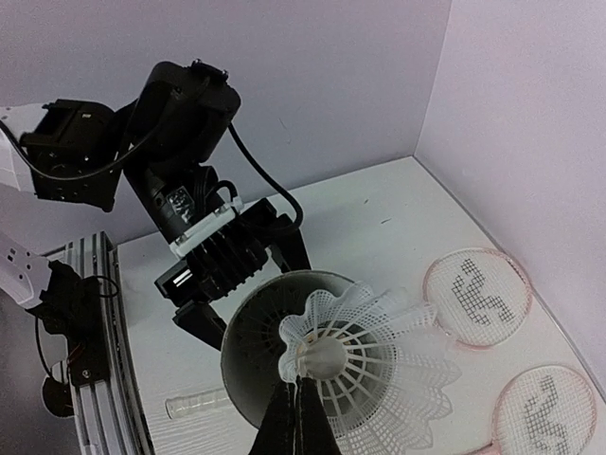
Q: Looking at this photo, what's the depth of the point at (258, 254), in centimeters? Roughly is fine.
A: 15 centimeters
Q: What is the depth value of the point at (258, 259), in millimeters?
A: 150 millimeters
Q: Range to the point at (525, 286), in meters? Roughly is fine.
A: 0.52 meters
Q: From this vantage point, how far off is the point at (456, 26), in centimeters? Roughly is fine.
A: 51 centimeters
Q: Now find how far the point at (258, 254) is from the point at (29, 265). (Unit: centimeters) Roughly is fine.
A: 37 centimeters
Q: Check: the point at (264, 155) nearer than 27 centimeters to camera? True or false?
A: false
